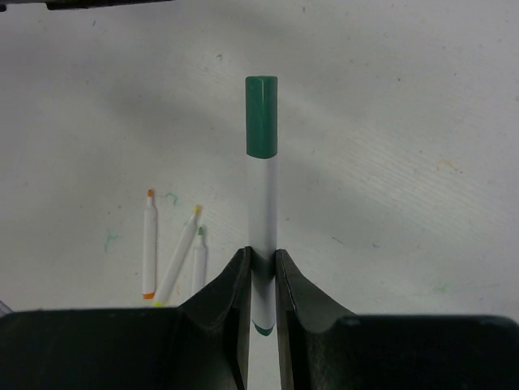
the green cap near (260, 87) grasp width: 1.2 centimetres
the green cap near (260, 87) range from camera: 11.5 centimetres
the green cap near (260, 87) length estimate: 3.0 centimetres
